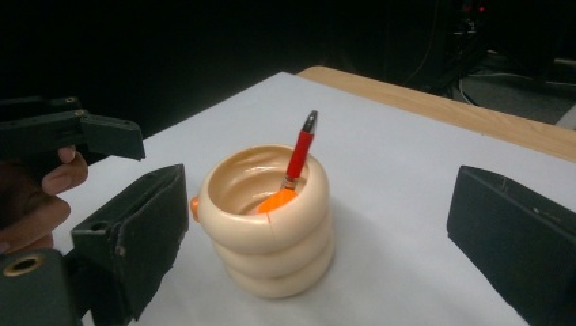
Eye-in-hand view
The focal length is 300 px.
1. Teleop here, how wide is the cup so I can set the jaws? Use cm.
9.8
